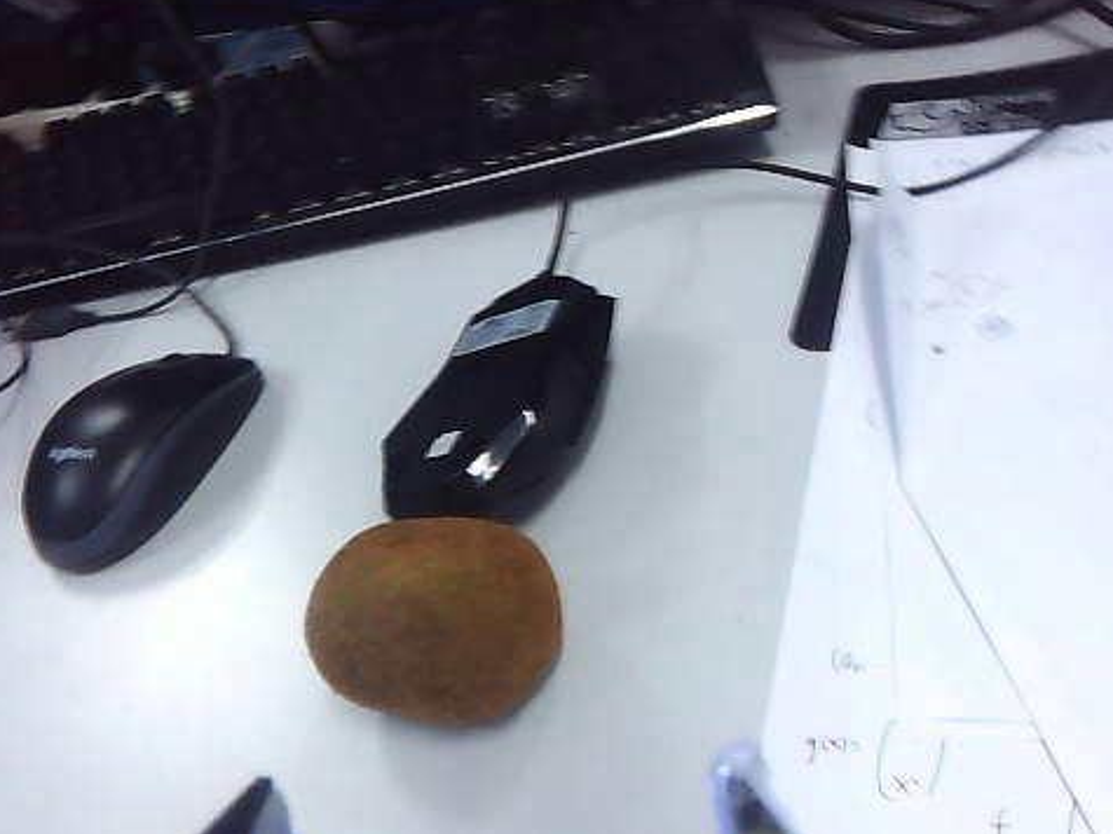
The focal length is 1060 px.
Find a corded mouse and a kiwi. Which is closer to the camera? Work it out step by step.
Corded mouse: pixel (132, 443), depth ≈ 38.7 cm
Kiwi: pixel (434, 614), depth ≈ 28.4 cm
Depths: 28.4 < 38.7
Closer to the camera: kiwi
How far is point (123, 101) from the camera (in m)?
0.633
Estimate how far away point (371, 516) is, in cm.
38.2
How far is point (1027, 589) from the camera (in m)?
0.306
